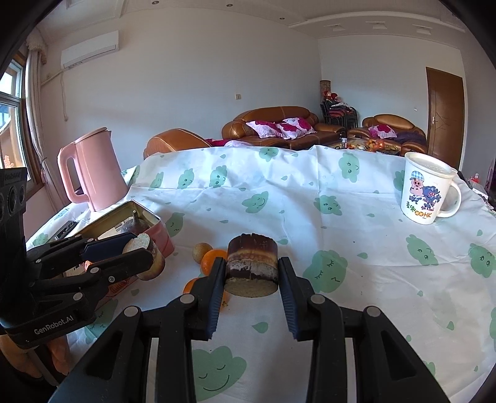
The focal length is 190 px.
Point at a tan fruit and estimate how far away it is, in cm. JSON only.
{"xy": [201, 251], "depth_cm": 21.0}
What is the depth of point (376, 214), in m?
0.26
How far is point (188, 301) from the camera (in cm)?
7.4
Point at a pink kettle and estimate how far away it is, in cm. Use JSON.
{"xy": [92, 170], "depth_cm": 36.7}
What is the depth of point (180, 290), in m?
0.19
